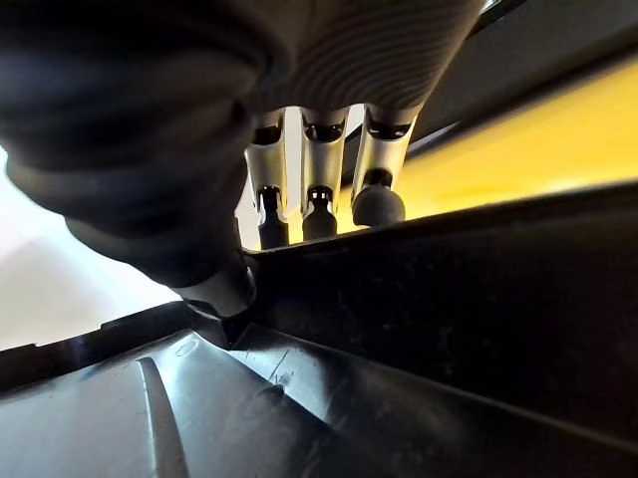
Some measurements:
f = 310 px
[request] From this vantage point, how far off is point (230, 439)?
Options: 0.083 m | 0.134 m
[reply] 0.083 m
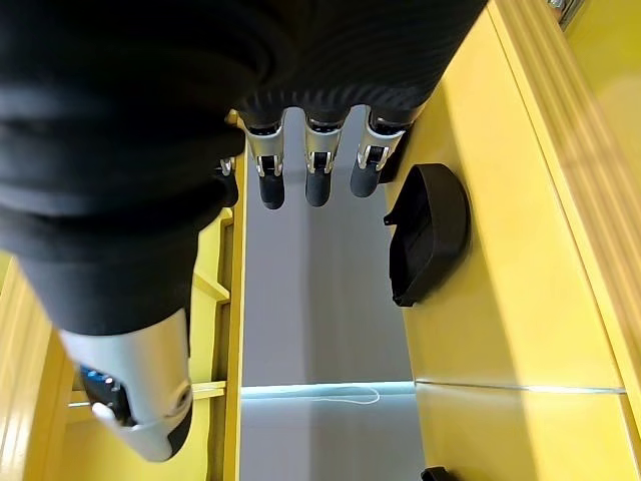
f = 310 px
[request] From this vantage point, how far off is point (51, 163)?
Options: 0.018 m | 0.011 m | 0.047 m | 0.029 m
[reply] 0.047 m
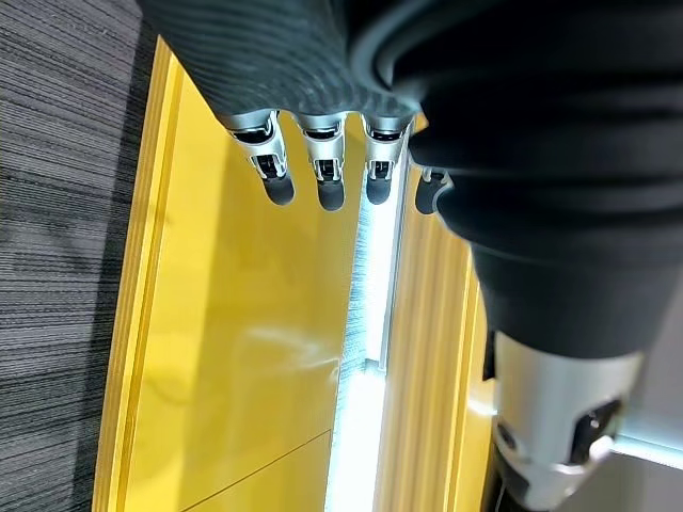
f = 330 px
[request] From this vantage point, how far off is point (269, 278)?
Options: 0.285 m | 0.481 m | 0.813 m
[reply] 0.481 m
